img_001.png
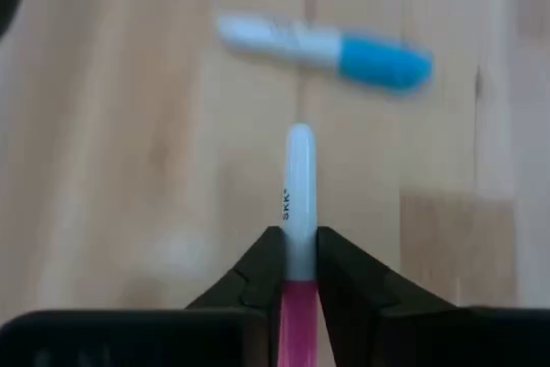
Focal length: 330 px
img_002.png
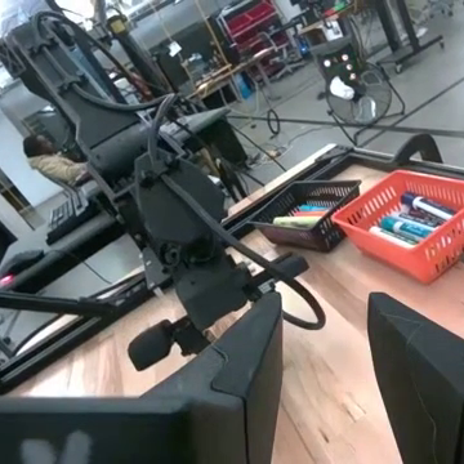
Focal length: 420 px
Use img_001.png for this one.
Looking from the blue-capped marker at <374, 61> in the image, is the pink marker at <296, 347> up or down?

down

